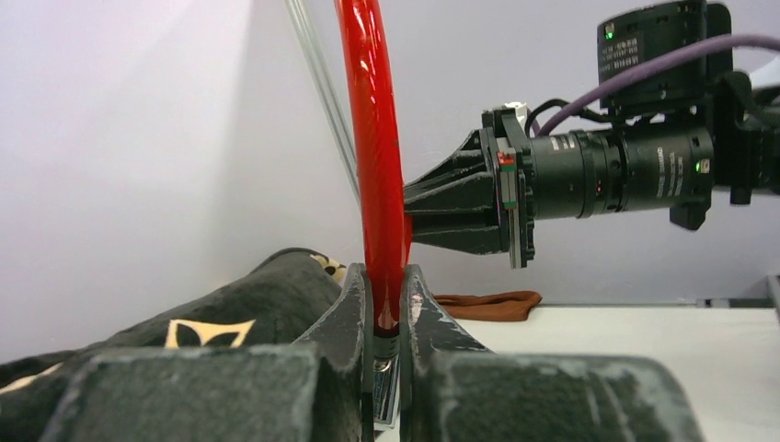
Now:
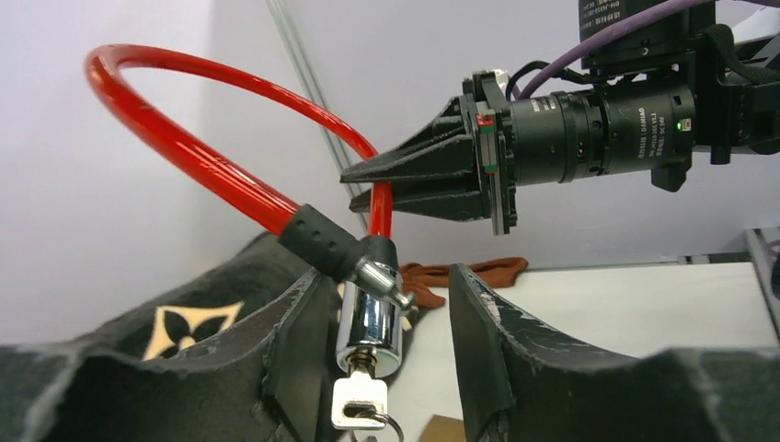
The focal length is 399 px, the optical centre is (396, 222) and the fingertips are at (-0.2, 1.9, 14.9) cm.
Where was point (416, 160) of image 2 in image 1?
[437, 195]
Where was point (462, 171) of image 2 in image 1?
[482, 207]
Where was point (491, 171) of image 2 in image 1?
[510, 207]
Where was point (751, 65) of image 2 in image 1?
[770, 111]
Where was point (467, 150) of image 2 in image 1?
[488, 187]
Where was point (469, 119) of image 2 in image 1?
[490, 155]
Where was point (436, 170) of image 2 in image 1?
[457, 205]
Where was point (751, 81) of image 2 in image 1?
[770, 126]
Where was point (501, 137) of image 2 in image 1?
[521, 175]
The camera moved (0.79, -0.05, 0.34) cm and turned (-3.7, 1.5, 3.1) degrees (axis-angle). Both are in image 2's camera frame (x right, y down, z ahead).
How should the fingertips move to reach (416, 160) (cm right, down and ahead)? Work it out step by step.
In image 1: (437, 195)
Lens distortion: small
With the camera's turn undone = (437, 195) rotated by (3.7, -1.5, -3.1) degrees = (424, 167)
Disparity in x = 424 - 416 = 8 px, too small to triangulate
Depth by eye: about 23.0 cm
Right of the camera = (x - centre x) * depth / focal length = (416 - 396) * 23.0 / 399 = 1.2 cm
Down from the camera = (y - centre y) * depth / focal length = (160 - 222) * 23.0 / 399 = -3.6 cm
Offset = (right, down, depth) - fingertips = (1.2, -3.6, 23.0) - (-0.2, 1.9, 14.9) = (1.4, -5.5, 8.1) cm
If I closed now, would that point be between the fingertips? no
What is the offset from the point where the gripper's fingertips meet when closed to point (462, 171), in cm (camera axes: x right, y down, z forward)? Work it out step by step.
In image 1: (482, 207)
Lens distortion: small
With the camera's turn undone = (482, 207) rotated by (3.7, -1.5, -3.1) degrees = (470, 177)
Disparity in x = 470 - 462 = 8 px, too small to triangulate
Depth by eye: about 22.9 cm
Right of the camera = (x - centre x) * depth / focal length = (462 - 396) * 22.9 / 399 = 3.8 cm
Down from the camera = (y - centre y) * depth / focal length = (171 - 222) * 22.9 / 399 = -2.9 cm
Offset = (right, down, depth) - fingertips = (3.8, -2.9, 22.9) - (-0.2, 1.9, 14.9) = (4.0, -4.8, 8.0) cm
If I closed now, would that point be between the fingertips? no
